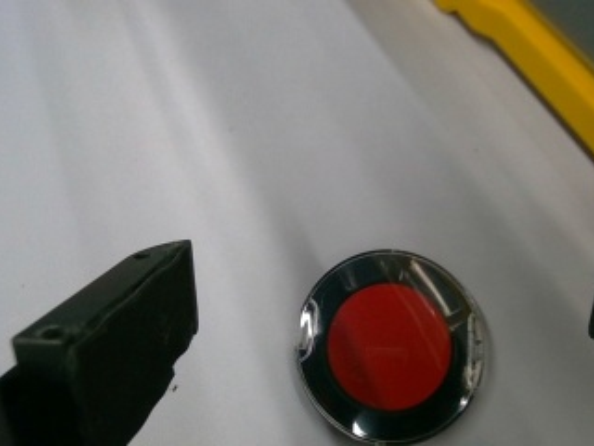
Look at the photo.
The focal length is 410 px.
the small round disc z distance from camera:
0.134 m.
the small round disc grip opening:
0.062 m.
